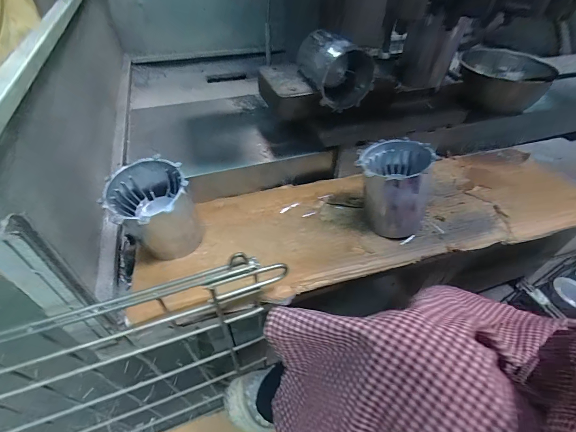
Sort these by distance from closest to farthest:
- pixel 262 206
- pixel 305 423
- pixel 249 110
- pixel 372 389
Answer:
pixel 372 389 < pixel 305 423 < pixel 262 206 < pixel 249 110

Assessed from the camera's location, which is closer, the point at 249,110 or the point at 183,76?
the point at 249,110

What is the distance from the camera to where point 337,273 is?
1.313ft

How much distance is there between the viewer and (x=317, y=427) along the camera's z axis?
32.8 centimetres

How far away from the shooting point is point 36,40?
351 mm

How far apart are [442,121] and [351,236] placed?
280mm

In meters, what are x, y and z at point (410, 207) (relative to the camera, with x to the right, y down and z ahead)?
(0.164, -0.011, 0.400)

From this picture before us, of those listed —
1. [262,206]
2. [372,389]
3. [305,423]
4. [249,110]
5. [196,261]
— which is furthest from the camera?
[249,110]

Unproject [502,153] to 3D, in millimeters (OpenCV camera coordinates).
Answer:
(428, -125, 594)

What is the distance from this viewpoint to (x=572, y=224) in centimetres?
46.1

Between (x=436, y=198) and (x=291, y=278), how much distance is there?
29.9 cm

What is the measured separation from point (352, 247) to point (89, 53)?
66.2 cm

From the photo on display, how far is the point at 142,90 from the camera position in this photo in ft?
2.997

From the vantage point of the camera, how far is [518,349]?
1.346 ft

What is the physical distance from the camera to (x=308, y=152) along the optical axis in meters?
0.513

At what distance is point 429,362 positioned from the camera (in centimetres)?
25.3

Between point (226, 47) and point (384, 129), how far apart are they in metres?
0.818

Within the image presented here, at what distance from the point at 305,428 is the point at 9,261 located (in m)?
0.343

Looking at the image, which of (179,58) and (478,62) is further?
(179,58)

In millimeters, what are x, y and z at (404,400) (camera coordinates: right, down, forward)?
(99, 157, 253)

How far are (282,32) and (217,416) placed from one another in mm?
1056

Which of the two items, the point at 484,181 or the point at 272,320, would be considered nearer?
the point at 272,320

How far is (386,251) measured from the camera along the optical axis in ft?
1.396
